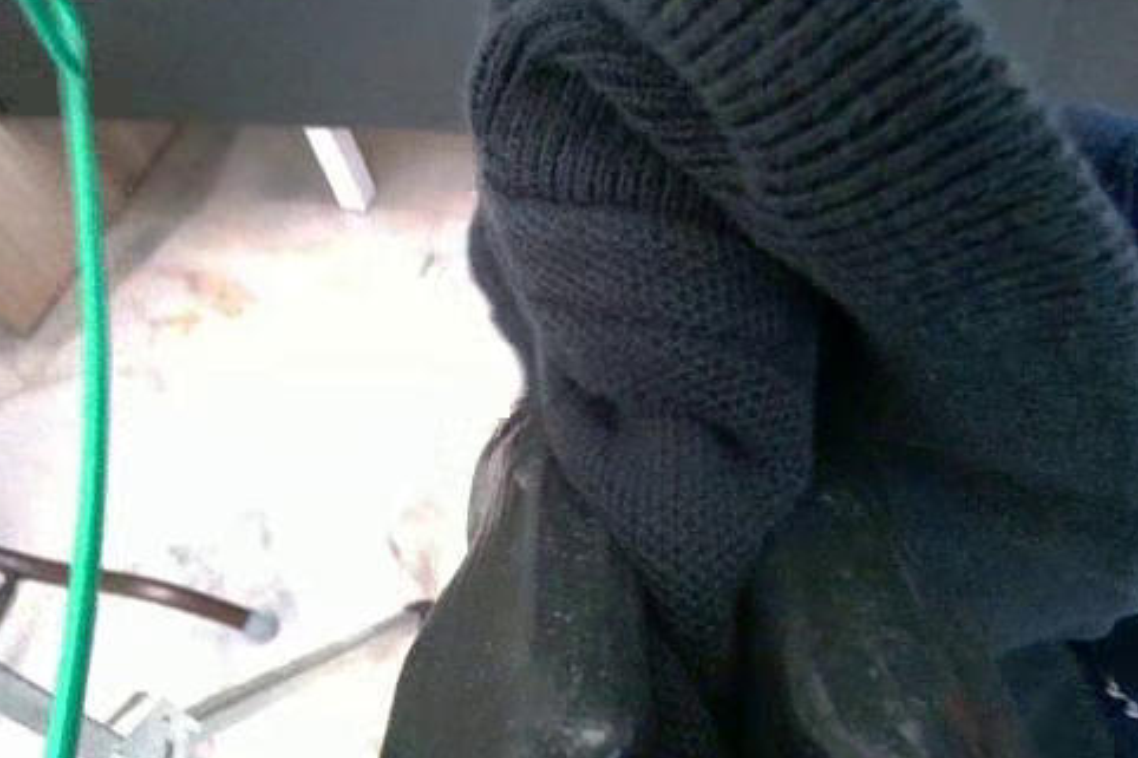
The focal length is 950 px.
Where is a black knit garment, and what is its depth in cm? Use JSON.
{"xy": [782, 213], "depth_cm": 6.2}
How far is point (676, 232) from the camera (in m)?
0.065
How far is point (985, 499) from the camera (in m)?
0.081
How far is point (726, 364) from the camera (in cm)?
6.5
